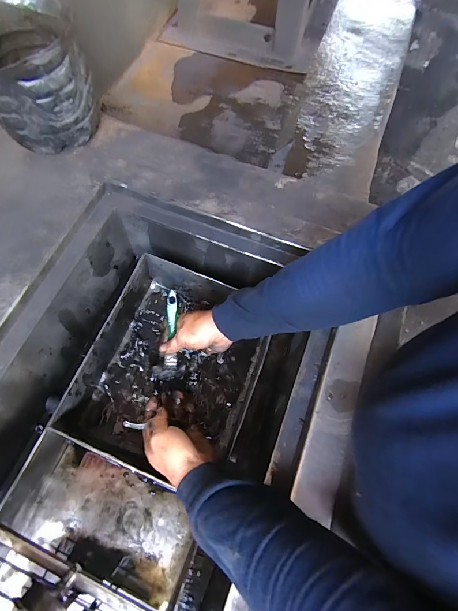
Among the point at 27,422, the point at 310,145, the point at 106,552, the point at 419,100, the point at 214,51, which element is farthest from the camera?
the point at 419,100

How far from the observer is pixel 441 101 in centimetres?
118.8

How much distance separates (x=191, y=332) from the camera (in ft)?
1.635

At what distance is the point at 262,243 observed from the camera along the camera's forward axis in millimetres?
540

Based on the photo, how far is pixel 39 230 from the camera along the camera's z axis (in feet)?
1.584

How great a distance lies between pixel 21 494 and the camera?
454 mm

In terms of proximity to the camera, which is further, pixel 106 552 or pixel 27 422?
pixel 27 422

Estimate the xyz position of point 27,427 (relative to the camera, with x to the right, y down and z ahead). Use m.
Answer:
(-0.368, 0.221, 0.550)

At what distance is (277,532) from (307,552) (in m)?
0.033

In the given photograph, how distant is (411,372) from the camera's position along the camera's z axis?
0.291 metres

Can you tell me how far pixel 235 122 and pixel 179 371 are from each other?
2.035 ft

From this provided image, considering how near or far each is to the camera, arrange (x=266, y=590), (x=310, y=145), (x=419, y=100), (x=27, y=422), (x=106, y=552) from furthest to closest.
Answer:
(x=419, y=100) → (x=310, y=145) → (x=27, y=422) → (x=106, y=552) → (x=266, y=590)

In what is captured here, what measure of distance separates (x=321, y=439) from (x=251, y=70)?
0.918m

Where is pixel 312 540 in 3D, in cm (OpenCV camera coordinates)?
(7.3, 21.3, 29.9)

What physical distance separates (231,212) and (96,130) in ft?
0.986

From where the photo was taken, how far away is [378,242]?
339mm

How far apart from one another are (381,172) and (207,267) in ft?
4.011

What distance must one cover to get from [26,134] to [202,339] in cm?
43.2

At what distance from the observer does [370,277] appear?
35.7cm

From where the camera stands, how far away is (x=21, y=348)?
0.450m

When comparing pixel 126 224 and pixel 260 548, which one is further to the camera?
pixel 126 224

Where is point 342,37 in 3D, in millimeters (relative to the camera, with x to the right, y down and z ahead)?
(315, -763, 952)

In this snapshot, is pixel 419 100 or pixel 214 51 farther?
pixel 419 100
